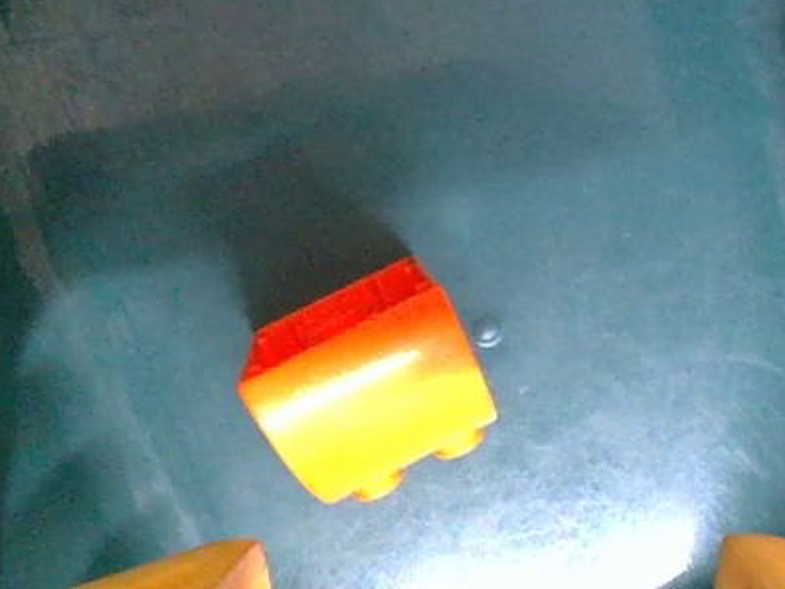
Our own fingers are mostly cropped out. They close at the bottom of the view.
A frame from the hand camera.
Q1. What's the sideways correction so the jaws line up with the teal bin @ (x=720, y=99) (centimetres)? Answer in a sentence.
A1. Measured sideways from the fingers, the position of the teal bin is 4.2 cm right.

Q2. How far in front of the tool tip does the teal bin sit along the gripper's axis, ignoring sideways offset (centimetres)? Answer in a sentence.
A2. In the gripper's forward direction, the gap from the tips to the teal bin measures 7.4 cm.

Q3. What's the vertical misalignment between the gripper heading and the teal bin, seen in the wrist cam (centimetres)? Answer in a sentence.
A3. For the arm to point straight at the teal bin, its up/down shift in the gripper's own frame is 4.1 cm up.

